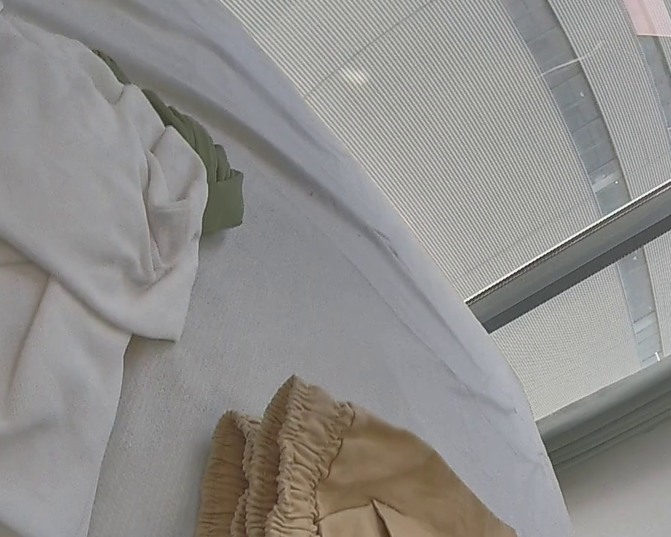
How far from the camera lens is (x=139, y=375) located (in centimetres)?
15.0

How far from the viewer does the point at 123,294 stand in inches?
5.46

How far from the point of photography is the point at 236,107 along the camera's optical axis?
1.491 feet

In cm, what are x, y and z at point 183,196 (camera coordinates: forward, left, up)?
(19.5, 7.7, 3.9)

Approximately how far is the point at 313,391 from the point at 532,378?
1645 millimetres

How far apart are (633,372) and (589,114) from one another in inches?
47.05

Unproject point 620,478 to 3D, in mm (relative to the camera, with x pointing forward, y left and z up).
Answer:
(1364, -1437, -961)

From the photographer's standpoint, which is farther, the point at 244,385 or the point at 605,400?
the point at 605,400

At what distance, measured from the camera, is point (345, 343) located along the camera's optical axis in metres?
0.323

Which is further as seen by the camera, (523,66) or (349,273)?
(523,66)

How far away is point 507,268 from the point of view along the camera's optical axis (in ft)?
4.516

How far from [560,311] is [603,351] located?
35.1 centimetres

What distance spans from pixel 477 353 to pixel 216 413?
0.790 m

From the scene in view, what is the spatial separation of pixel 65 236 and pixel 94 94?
0.282 ft

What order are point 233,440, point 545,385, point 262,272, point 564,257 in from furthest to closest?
1. point 545,385
2. point 564,257
3. point 262,272
4. point 233,440

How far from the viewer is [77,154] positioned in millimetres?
136

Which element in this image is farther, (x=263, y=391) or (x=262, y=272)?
(x=262, y=272)

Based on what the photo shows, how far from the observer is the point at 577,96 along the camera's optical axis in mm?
1088

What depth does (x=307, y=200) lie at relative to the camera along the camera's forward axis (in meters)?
0.460

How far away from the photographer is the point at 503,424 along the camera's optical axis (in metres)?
0.667

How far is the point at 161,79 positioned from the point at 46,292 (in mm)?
299

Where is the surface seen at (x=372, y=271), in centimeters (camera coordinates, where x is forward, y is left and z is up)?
(49.8, -4.7, -0.3)

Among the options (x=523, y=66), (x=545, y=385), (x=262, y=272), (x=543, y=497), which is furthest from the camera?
(x=545, y=385)
